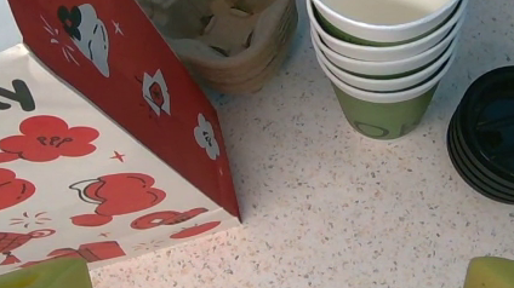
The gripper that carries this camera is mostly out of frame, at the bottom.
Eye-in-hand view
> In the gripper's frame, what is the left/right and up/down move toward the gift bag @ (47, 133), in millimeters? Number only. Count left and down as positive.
[+95, +27]
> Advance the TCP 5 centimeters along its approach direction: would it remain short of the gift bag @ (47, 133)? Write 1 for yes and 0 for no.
1
